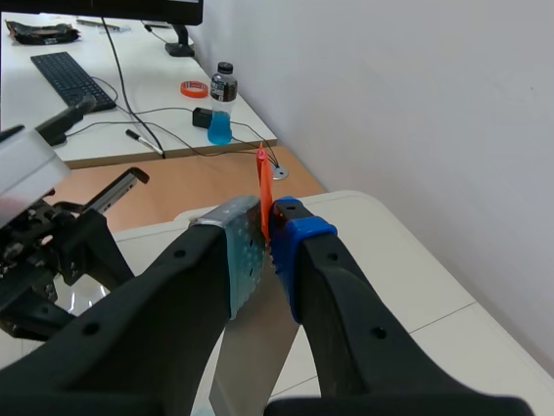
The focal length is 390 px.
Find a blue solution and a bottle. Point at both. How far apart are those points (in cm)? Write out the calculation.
Blue solution: at (218, 132), depth: about 105.9 cm
Bottle: at (223, 82), depth: about 95.8 cm
Gap in the image plane: about 11.3 cm
Depth gap = 105.9 - 95.8 = 10.1 cm
Total distance = sqrt(gap in the image plane^2 + depth gap^2) = sqrt(11.3^2 + 10.1^2) = 15.2 cm
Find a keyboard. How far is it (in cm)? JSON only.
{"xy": [60, 69], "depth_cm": 116.7}
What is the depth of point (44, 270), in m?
0.212
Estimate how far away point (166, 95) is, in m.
1.204
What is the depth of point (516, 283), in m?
0.618
